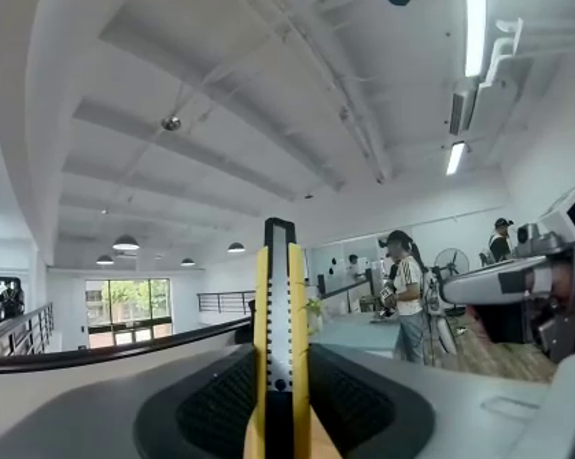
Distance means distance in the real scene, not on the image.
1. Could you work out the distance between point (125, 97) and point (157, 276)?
18 ft
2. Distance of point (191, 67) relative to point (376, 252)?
19 ft
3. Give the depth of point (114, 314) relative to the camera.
17 ft
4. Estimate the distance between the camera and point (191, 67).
7 ft
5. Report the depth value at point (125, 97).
7 ft
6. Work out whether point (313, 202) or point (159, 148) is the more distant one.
point (313, 202)
